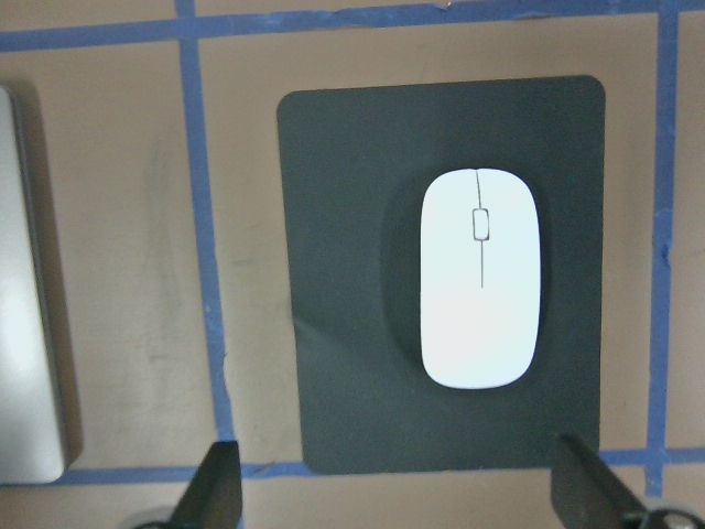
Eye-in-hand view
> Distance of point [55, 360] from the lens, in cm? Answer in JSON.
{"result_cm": 28.0}
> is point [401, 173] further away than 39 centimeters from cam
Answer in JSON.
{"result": false}
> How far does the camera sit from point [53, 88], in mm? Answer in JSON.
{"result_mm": 259}
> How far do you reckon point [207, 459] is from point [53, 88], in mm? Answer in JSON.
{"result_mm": 221}
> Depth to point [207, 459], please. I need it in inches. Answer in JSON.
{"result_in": 5.2}
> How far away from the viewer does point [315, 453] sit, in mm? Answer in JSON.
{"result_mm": 287}
